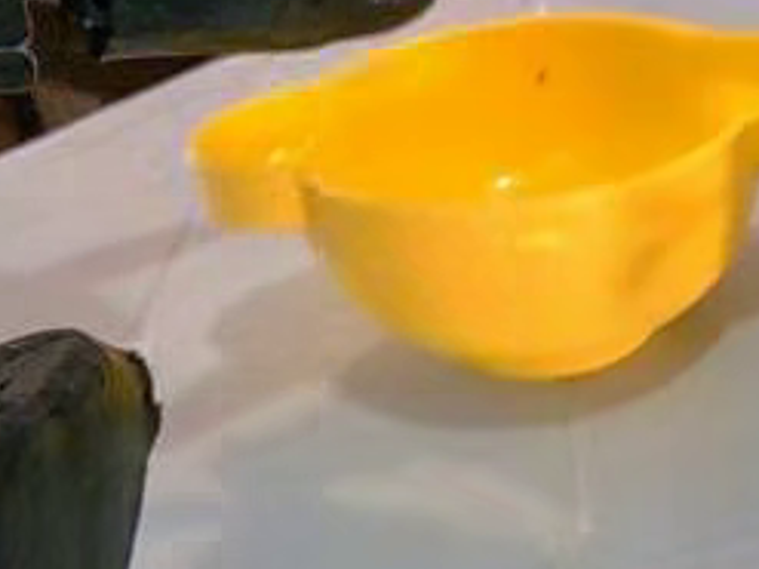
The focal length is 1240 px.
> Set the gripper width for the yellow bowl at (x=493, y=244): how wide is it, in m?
I'd say 0.116 m.
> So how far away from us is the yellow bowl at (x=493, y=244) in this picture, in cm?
It's roughly 23.7 cm from the lens.
